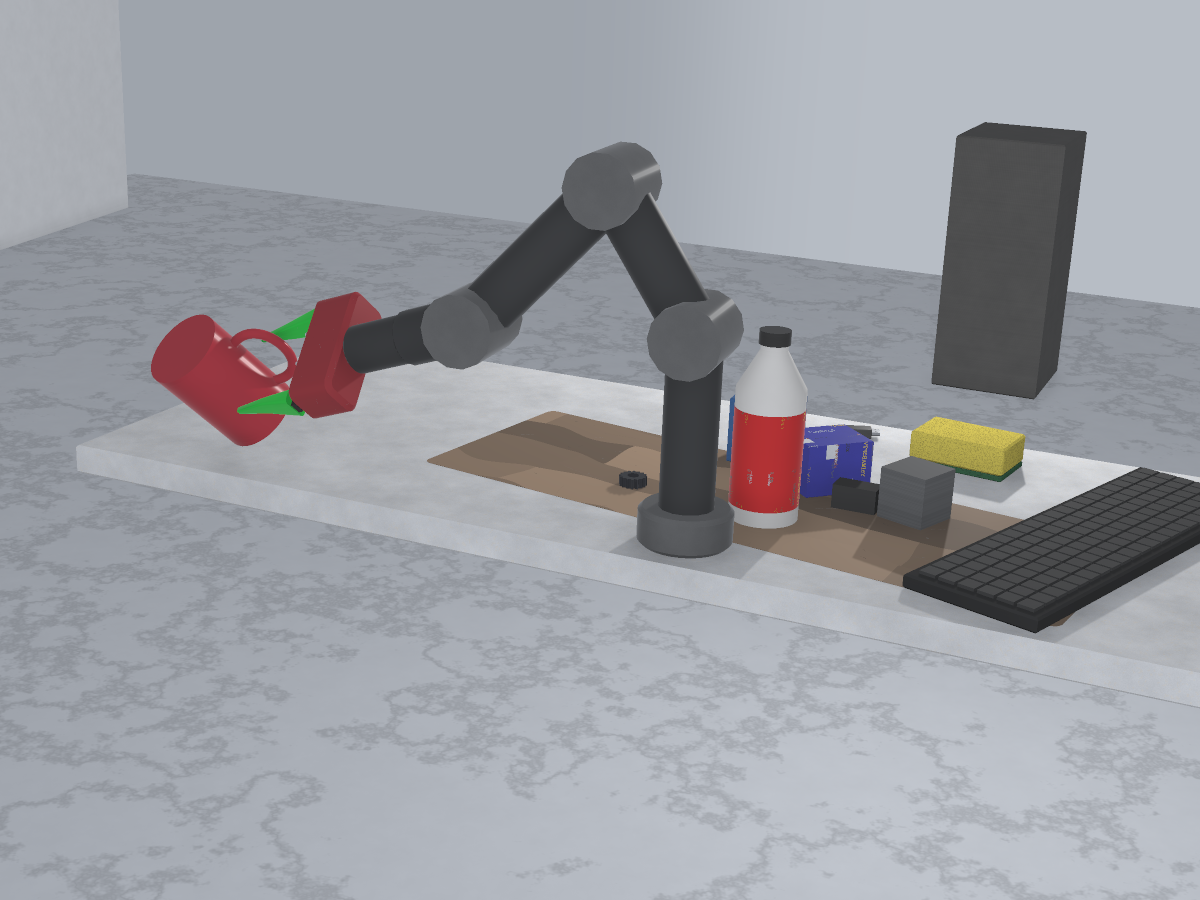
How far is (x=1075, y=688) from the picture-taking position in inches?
118.56

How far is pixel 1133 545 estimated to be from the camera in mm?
1560

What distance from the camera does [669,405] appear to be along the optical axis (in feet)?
4.973

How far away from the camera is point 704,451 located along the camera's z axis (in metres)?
1.521

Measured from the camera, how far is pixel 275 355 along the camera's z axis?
4852mm

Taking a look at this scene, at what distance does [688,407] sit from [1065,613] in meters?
0.361

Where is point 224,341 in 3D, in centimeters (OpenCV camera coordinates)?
(-36.0, -10.4, 165.5)

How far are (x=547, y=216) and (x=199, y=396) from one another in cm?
40.4

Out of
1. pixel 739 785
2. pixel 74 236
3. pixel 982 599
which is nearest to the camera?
pixel 982 599

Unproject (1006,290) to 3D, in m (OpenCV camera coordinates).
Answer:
(1.097, -0.430, 4.665)

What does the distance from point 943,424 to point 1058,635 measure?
18.00 inches

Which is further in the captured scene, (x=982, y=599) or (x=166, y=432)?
(x=166, y=432)

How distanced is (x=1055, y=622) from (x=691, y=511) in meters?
0.326

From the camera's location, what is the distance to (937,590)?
146.3 cm

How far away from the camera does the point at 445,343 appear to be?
1.514 m

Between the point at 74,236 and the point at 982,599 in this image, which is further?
the point at 74,236

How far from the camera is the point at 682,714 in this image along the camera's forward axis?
9.388ft
